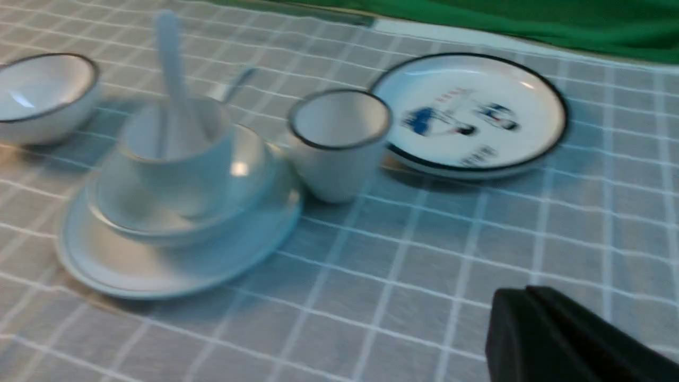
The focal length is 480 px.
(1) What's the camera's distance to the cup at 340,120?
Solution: 0.38 m
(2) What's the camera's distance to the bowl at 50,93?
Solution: 0.47 m
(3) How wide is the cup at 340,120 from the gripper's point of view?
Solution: 0.07 m
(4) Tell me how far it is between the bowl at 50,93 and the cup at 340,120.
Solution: 0.30 m
